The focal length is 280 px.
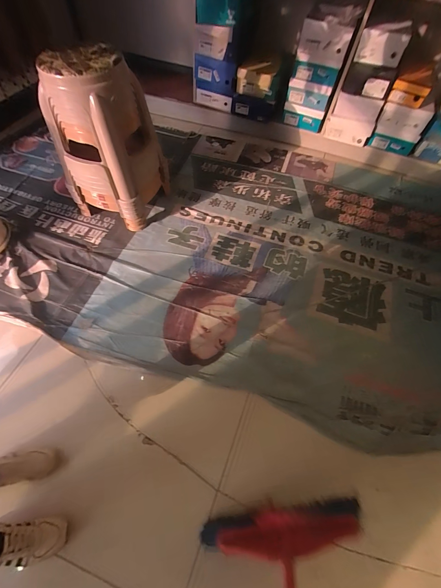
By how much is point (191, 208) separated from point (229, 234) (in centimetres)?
26.1

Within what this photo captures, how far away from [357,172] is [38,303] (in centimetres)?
179.8

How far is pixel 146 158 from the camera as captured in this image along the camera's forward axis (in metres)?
1.25

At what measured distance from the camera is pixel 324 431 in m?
0.92

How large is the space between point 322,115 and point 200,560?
6.636ft

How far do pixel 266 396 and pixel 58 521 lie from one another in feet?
2.27

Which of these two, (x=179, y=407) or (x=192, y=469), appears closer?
(x=192, y=469)

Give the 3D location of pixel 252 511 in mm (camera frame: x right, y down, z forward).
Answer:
(90, 604, 775)

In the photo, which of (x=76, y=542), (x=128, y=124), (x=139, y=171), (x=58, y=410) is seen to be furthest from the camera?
(x=139, y=171)

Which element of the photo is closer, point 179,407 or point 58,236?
point 179,407

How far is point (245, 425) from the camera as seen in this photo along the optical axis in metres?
0.92

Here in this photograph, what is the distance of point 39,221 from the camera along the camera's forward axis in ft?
4.65

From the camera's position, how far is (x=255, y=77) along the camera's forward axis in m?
1.55

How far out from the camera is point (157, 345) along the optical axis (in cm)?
106.1

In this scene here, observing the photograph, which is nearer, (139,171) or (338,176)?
(139,171)

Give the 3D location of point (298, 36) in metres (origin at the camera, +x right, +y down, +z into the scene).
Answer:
(0.394, -1.309, 1.415)

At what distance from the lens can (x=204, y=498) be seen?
0.81 m

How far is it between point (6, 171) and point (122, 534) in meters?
1.90

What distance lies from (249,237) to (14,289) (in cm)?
105.9

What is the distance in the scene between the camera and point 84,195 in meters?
1.30

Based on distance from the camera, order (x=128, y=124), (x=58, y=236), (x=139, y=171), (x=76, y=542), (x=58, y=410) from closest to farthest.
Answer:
1. (x=76, y=542)
2. (x=58, y=410)
3. (x=128, y=124)
4. (x=139, y=171)
5. (x=58, y=236)

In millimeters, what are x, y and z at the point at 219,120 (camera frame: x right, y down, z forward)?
(-7, -1148, 1844)

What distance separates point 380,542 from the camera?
0.80 metres
